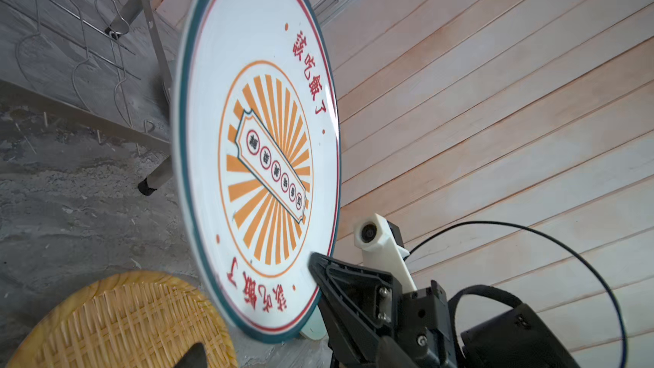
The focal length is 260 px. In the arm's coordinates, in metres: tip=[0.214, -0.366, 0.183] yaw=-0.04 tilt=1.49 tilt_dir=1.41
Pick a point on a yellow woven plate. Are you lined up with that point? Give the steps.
Yellow woven plate: pixel (99, 351)
Going straight down, the gripper lands: below the image
Error right in the image ≈ -0.008 m
Error up in the image ≈ 0.047 m
Image right, in the arm's axes = (cos(yaw), sin(yaw)) = (cos(-0.04), sin(-0.04)) = (0.999, -0.040)
Image up, in the arm's axes = (-sin(yaw), cos(yaw)) = (0.040, 0.999)
Move = error right × image right + error up × image up = -0.008 × (0.999, -0.040) + 0.047 × (0.040, 0.999) = (-0.006, 0.047) m
Goal = tip + move = (0.214, -0.366) + (-0.006, 0.047) = (0.208, -0.319) m
Length of the move = √((-0.006)² + 0.047²) = 0.047 m
Lined up (within 0.02 m)? 0.047 ≥ 0.02, so no
